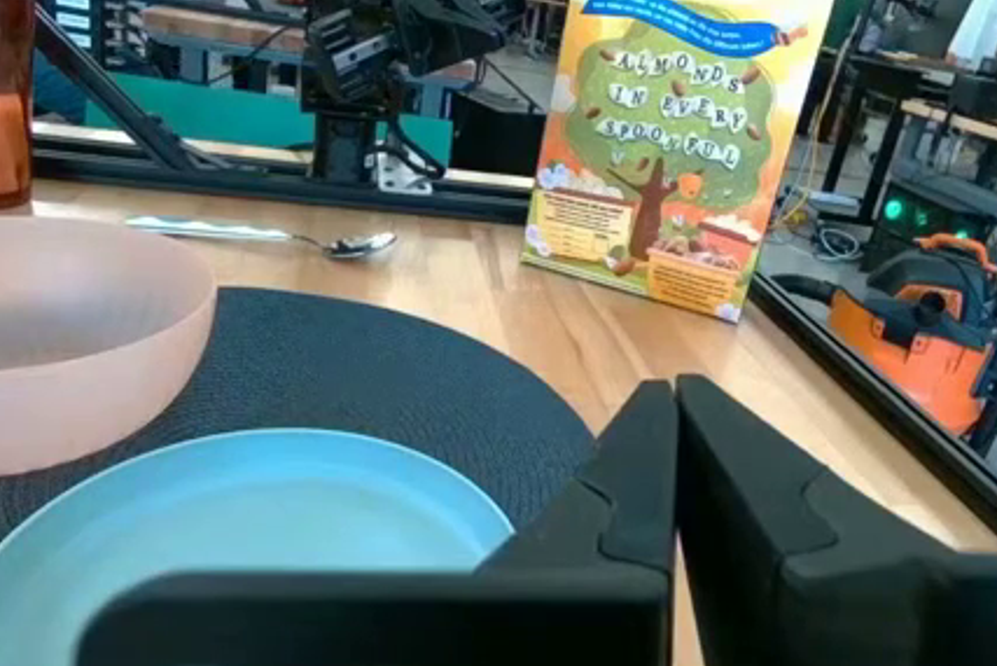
Prompt: Right or left: which way to slide the gripper toward the bowl near (26, 325)?
1) left
2) right
Response: 1

Prompt: Distance of the bowl near (26, 325) from the lens?
1) 39.2 centimetres
2) 21.1 centimetres
Response: 1

